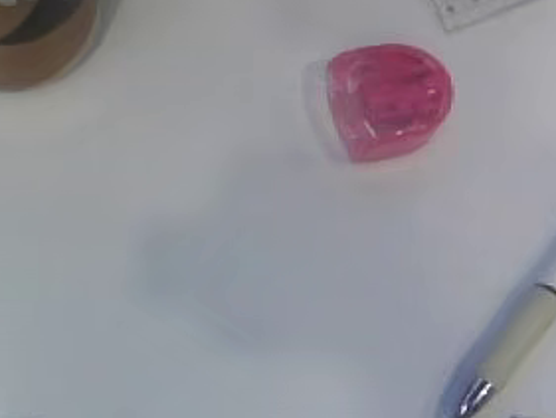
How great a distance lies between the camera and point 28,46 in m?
0.298

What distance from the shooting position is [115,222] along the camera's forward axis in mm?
317

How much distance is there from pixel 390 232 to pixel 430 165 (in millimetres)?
29

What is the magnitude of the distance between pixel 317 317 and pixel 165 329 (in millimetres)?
50

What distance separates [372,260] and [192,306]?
62 mm

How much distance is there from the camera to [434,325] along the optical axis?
320 mm

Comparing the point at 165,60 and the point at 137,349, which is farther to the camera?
the point at 165,60

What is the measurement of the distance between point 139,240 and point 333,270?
65 mm

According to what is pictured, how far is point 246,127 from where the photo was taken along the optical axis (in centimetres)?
33.5

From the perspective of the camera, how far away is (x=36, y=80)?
32.0 centimetres

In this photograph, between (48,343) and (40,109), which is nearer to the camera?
(48,343)

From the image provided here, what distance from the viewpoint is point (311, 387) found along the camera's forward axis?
0.308 m

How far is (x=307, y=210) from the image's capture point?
0.328 metres

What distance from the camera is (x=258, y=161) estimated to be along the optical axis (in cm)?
33.2

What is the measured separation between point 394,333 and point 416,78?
86 millimetres

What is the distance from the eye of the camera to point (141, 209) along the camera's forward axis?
32.0 centimetres

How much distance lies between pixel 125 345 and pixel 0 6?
0.355ft

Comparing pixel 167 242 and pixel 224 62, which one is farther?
pixel 224 62

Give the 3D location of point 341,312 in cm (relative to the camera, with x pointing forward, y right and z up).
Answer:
(31.7, 2.1, -3.4)

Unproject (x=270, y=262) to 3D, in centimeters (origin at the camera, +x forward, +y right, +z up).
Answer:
(32.0, -0.3, -1.8)

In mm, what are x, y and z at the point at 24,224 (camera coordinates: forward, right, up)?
(313, -82, -5)
